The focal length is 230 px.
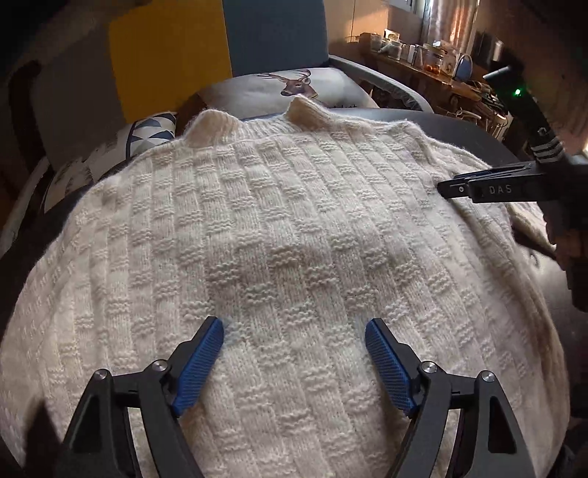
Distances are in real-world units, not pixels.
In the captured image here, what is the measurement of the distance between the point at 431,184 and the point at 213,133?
0.226 m

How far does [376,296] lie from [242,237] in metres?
0.089

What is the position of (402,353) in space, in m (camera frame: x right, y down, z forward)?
(0.046, 0.040, 0.082)

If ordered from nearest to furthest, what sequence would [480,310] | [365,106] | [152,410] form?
1. [152,410]
2. [480,310]
3. [365,106]

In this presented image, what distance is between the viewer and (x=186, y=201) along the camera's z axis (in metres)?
0.157

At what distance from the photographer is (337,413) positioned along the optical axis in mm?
96

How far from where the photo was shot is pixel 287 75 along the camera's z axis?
51.5cm

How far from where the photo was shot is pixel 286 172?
17.7 centimetres

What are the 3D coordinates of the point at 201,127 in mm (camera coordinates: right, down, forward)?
(-95, -135, 192)

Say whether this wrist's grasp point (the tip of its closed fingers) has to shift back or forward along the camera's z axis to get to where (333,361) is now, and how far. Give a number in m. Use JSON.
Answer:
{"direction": "back", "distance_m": 0.022}

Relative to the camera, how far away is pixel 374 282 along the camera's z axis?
0.425ft

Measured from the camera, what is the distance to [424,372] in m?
0.068

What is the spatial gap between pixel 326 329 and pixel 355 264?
0.043 m

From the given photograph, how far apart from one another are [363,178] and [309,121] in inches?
3.96

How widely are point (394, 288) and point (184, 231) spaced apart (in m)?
0.142

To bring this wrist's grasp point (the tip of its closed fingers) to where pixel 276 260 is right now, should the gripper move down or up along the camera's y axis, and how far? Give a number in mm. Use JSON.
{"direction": "up", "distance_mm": 33}

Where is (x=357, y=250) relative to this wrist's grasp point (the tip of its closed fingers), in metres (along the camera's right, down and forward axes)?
(0.040, -0.040, 0.006)

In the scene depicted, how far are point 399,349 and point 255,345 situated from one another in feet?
0.231

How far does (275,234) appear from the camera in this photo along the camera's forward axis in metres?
0.141

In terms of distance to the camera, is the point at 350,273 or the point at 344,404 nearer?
the point at 344,404

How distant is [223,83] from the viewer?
1.669 ft

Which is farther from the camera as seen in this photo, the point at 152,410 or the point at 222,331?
the point at 222,331

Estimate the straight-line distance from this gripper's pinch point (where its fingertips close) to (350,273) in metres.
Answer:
0.043

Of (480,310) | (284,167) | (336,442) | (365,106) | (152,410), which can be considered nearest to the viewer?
(152,410)

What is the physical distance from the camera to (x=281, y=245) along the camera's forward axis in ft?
0.445

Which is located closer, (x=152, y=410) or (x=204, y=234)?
(x=152, y=410)

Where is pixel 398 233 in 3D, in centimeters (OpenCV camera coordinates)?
(7.4, -1.8, 14.6)
